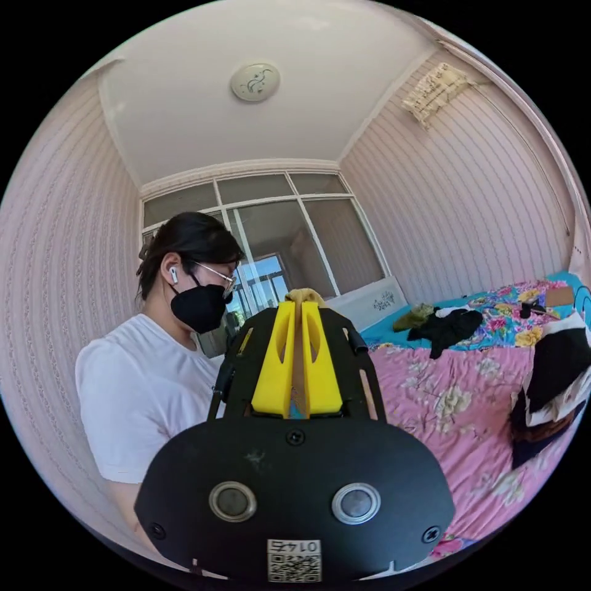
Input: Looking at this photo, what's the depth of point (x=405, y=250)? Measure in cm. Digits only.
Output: 180.8
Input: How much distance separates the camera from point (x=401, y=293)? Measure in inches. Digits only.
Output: 79.2
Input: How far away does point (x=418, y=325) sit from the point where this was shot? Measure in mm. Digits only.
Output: 1232
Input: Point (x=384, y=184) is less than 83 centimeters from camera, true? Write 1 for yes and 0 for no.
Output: 0
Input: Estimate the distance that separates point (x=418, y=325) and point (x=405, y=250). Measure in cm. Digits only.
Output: 105.7
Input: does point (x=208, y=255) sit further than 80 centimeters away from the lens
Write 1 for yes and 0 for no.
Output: 0
